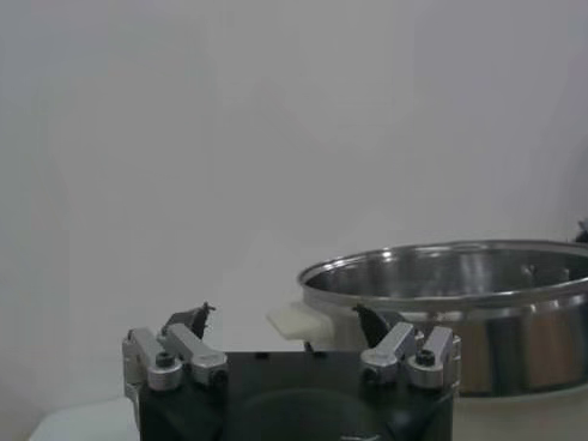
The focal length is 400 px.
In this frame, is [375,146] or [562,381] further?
[375,146]

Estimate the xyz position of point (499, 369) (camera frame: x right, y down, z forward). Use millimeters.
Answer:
(137, 100, 273)

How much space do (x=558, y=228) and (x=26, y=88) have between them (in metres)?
1.070

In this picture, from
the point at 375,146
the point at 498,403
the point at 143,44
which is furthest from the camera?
the point at 375,146

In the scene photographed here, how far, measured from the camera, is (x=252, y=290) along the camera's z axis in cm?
73.3

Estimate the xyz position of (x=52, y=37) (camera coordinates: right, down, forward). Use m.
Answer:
(-0.400, -0.302, 0.617)

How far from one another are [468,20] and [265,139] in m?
0.473

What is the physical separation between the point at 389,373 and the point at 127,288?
0.623 metres

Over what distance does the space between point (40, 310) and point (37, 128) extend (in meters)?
0.311

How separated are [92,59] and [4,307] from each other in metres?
0.448

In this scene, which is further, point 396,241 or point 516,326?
point 396,241

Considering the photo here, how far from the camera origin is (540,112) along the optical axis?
0.858 meters

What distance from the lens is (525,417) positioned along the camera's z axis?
10.90 inches

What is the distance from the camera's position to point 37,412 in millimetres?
653

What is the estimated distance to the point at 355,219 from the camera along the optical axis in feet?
2.530

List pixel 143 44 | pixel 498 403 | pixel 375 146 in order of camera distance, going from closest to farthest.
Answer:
1. pixel 498 403
2. pixel 143 44
3. pixel 375 146

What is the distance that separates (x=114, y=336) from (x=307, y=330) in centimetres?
48.5

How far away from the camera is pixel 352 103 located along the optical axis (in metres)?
0.755

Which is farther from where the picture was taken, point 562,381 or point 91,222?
point 91,222

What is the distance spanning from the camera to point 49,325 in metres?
0.649

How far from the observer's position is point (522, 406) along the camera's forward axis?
0.902 feet

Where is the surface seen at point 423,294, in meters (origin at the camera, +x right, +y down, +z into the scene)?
(0.162, 0.093, 0.511)

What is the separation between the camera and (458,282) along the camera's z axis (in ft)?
1.665
